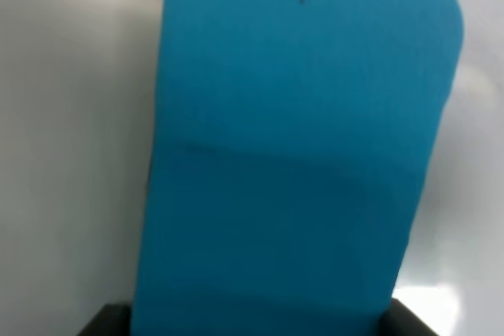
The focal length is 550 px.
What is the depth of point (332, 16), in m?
0.094
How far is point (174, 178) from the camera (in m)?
0.100
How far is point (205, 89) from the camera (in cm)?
9.6
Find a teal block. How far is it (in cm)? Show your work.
Location: (296, 206)
Endpoints: (146, 200), (410, 227)
Size in the image = sqrt((410 - 146)^2 + (227 - 200)^2) = 265 px
Real size: about 5.0 cm
Distance from the camera = focal length * real size / size in the image = 550 * 5.0 / 265 = 10.4 cm
